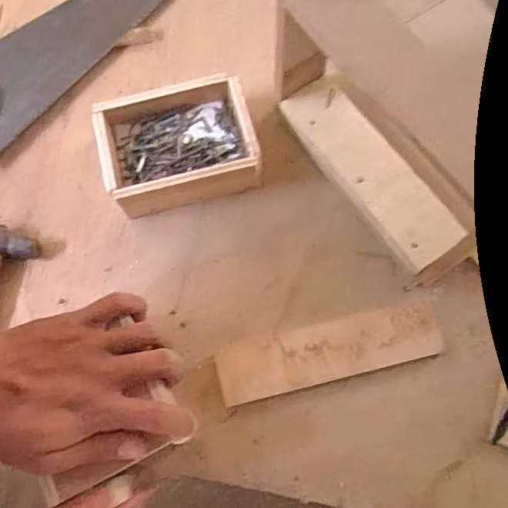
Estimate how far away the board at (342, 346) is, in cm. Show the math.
Opposite edges: (217, 377), (438, 323)
Physical size ≈ 18.2 cm
Size in pixels = √((438 - 217)² + (377 - 323)²) = 228 px
Focal length ≈ 510 px
Depth = focal length · physical size / size in pixels = 510 · 18.2 / 228 = 40.7 cm
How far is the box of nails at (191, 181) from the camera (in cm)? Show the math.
Opposite edges: (99, 164), (253, 126)
Physical size ≈ 13.9 cm
Size in pixels = √((253 - 99)² + (164 - 126)²) = 159 px
Depth = focal length · physical size / size in pixels = 510 · 13.9 / 159 = 44.6 cm
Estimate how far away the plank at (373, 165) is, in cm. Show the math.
Opposite edges: (298, 91), (442, 255)
Physical size ≈ 18.4 cm
Size in pixels = √((442 - 298)² + (255 - 91)²) = 218 px
Depth = focal length · physical size / size in pixels = 510 · 18.4 / 218 = 43.0 cm
